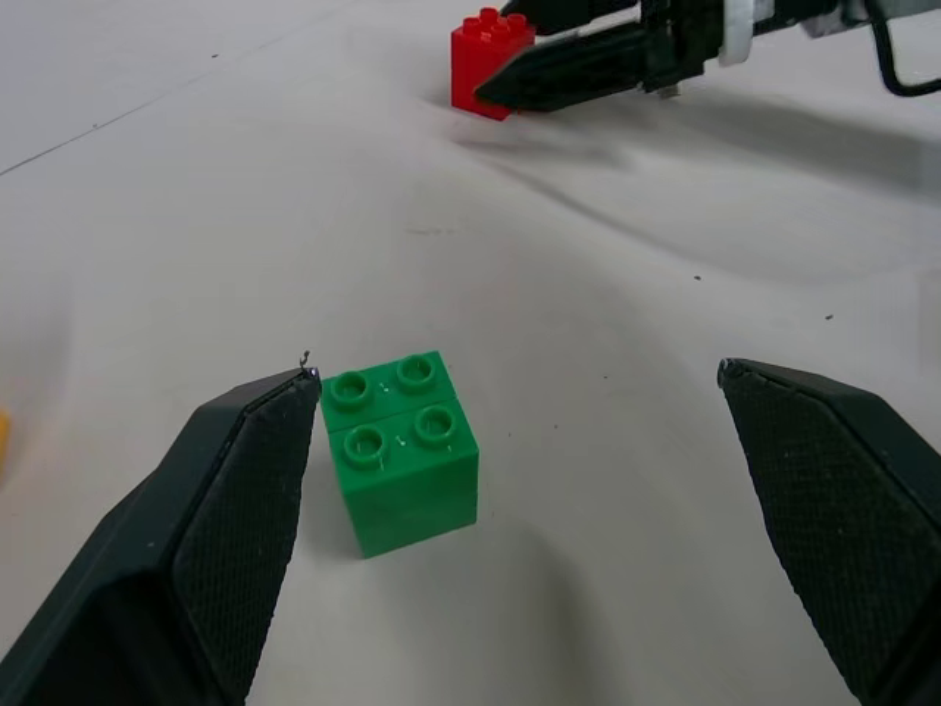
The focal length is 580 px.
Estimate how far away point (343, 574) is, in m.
0.148
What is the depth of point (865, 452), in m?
0.067
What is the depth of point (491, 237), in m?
0.240
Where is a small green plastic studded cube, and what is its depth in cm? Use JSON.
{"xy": [400, 449], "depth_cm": 13.1}
